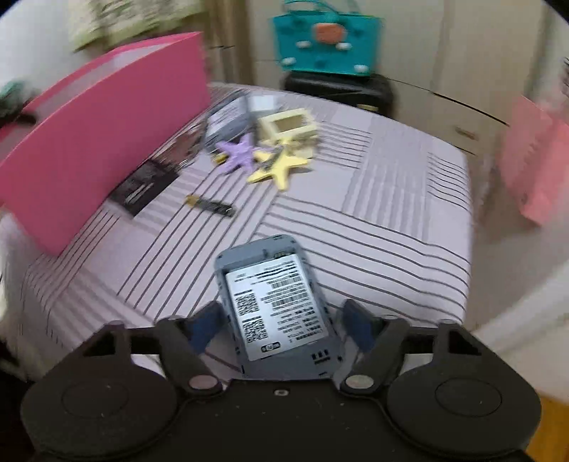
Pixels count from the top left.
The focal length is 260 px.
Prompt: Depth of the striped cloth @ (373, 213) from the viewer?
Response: 20.5 cm

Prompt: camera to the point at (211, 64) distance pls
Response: 108.4 cm

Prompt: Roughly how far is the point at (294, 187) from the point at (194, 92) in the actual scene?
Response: 20.4 cm

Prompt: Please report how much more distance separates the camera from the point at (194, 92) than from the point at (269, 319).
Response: 13.7 cm

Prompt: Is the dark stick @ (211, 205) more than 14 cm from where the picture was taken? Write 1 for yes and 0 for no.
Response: 1

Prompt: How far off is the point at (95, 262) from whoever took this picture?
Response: 18.3 cm

